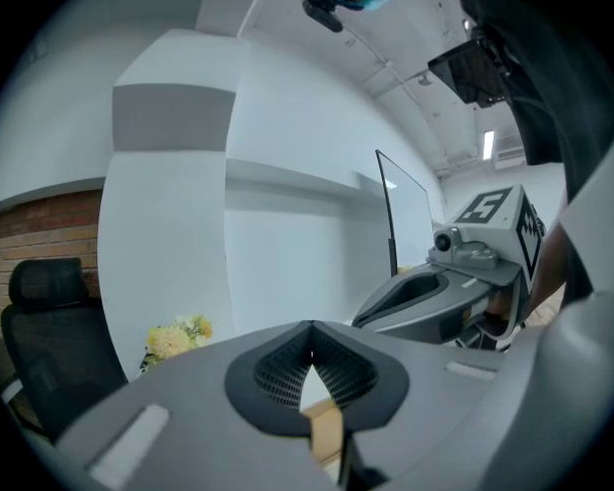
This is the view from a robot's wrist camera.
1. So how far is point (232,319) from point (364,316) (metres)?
0.452 m.
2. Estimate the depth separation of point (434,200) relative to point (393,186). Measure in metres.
1.722 m.
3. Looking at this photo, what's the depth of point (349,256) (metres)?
1.008 m.
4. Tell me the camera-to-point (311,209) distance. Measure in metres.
0.862 m.
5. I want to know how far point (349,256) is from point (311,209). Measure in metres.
0.416 m.
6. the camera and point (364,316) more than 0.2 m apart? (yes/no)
No.
